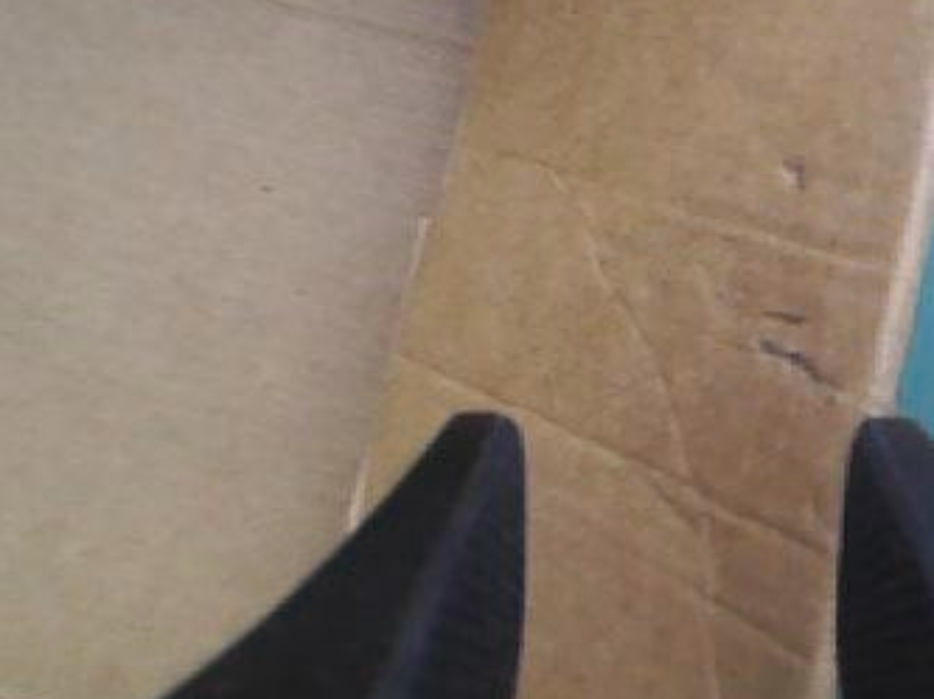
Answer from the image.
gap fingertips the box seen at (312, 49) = 189 mm
